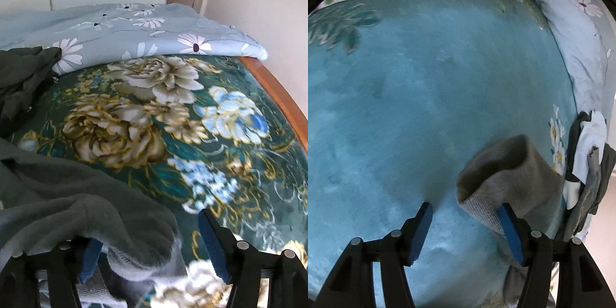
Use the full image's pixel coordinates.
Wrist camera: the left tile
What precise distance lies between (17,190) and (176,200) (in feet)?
0.886

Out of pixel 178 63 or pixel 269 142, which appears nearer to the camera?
pixel 269 142

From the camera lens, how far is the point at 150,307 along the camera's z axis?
0.172m

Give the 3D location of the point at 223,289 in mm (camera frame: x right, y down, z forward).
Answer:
(109, 204, 187)

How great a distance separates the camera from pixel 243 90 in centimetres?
43.2

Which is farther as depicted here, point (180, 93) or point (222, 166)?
point (180, 93)

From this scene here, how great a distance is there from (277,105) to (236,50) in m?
0.267

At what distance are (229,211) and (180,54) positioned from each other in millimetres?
485

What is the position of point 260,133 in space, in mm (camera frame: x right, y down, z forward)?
(248, -53, 349)

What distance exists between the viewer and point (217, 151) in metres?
0.315

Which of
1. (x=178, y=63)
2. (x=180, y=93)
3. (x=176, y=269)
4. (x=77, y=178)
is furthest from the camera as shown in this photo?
(x=178, y=63)

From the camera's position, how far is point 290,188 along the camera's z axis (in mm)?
278

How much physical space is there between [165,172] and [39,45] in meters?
0.684

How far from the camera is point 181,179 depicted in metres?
0.280

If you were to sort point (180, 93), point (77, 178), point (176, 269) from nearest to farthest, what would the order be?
point (176, 269) → point (77, 178) → point (180, 93)

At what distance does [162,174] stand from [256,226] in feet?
0.620

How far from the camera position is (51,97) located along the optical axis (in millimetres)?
366

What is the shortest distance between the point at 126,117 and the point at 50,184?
0.631ft

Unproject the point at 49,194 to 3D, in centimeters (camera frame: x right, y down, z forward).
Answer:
(-16.2, 6.0, 22.6)

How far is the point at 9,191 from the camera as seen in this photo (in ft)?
0.694

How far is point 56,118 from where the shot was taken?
331 mm

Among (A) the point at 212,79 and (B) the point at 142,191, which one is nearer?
(B) the point at 142,191

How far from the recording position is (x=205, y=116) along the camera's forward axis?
1.175 feet
